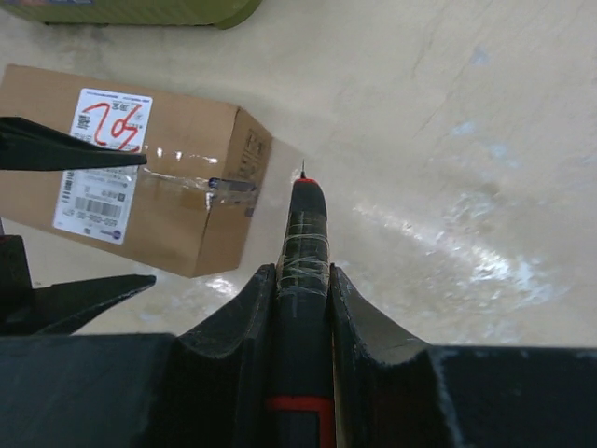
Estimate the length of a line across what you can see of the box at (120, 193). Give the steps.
True span ≈ 14.5 cm
Edge pixels: (110, 251), (141, 87)
Span in the image = √((141 - 110)² + (251 - 87)²) = 167 px
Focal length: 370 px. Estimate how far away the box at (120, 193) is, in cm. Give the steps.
Depth = focal length · true span / span in the image = 370 · 14.5 / 167 = 32.1 cm
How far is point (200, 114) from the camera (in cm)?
30.2
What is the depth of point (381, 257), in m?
0.358
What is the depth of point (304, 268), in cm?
12.6
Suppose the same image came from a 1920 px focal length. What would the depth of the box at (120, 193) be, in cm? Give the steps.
Depth = focal length · true span / span in the image = 1920 · 14.5 / 167 = 166.7 cm
